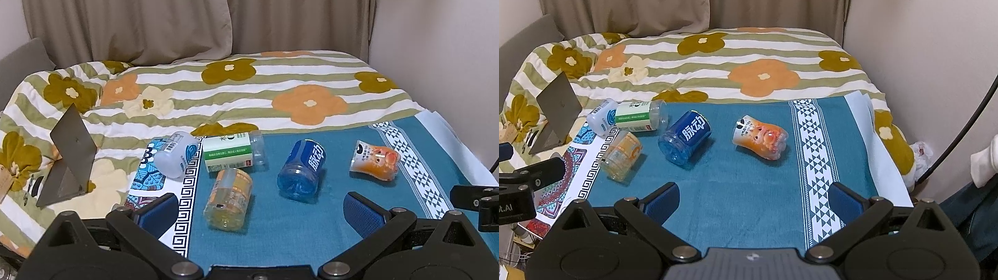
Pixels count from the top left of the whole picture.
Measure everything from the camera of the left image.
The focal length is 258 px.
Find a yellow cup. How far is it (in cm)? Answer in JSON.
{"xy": [228, 199], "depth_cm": 35.7}
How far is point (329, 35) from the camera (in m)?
1.47
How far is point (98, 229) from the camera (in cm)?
8.2
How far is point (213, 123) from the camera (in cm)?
95.9
